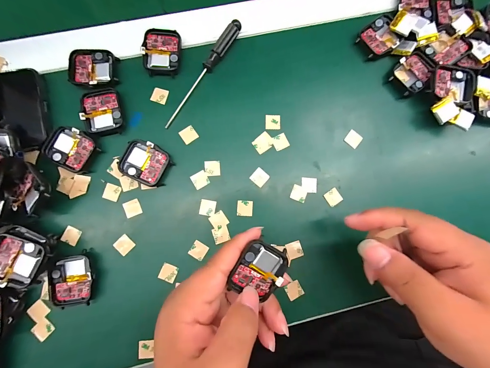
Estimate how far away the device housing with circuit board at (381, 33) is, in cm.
25.1
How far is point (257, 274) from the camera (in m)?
0.174
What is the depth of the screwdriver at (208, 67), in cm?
24.0
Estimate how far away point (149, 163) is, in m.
0.222
